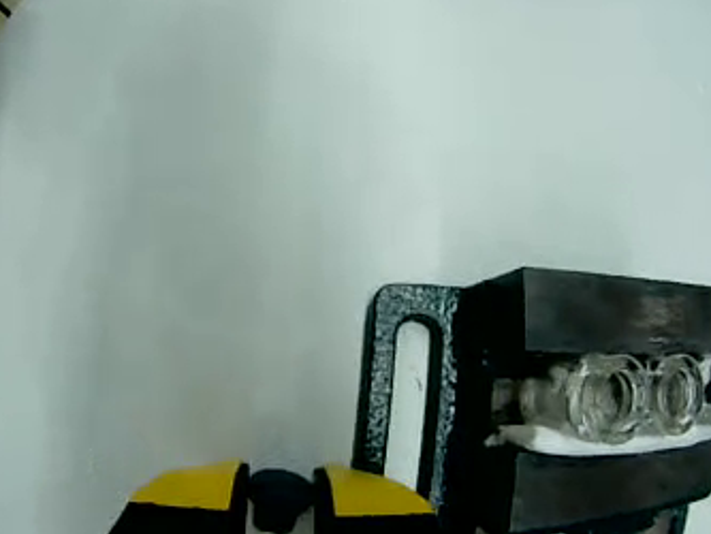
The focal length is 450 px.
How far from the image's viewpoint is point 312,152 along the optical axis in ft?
0.487

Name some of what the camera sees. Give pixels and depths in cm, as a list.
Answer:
- small dark rubber stopper [282, 490]: 11.2 cm
- black vise [575, 325]: 9.7 cm

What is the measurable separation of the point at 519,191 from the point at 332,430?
0.339 ft

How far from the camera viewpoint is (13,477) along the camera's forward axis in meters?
0.106

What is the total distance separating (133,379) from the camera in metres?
0.122

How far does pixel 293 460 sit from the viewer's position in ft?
0.402

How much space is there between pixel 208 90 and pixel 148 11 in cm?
5.9

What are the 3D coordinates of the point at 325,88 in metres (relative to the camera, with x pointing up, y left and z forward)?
(0.065, 0.009, 0.157)

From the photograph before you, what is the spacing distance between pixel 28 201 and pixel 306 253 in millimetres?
104

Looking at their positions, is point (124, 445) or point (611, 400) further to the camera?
point (124, 445)

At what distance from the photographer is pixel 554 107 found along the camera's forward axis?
16.9cm

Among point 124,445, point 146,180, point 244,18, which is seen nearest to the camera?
point 124,445

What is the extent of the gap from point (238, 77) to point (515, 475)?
0.154 metres

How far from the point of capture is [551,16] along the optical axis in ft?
0.614

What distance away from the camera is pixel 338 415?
12.7 centimetres

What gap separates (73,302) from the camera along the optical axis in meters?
0.125

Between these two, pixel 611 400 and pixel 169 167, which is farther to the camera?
pixel 169 167

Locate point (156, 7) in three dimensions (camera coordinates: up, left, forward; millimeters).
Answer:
(115, 83, 161)
